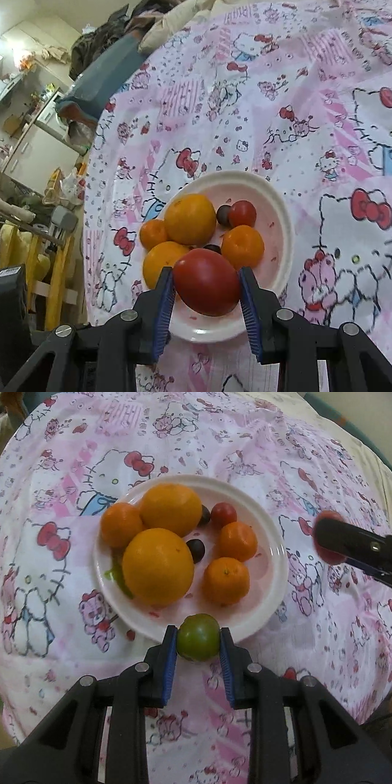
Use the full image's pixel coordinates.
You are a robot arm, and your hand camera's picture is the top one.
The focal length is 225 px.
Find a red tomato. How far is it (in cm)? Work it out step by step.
Pixel: (206, 281)
Endpoints: (181, 256), (232, 309)
Size in pixels = √((232 - 181)² + (309 - 256)²) = 74 px
True size ≈ 3.9 cm
Depth = focal length · true size / size in pixels = 225 · 3.9 / 74 = 11.9 cm
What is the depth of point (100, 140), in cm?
44.1
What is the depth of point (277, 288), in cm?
17.7
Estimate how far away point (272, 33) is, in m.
0.365
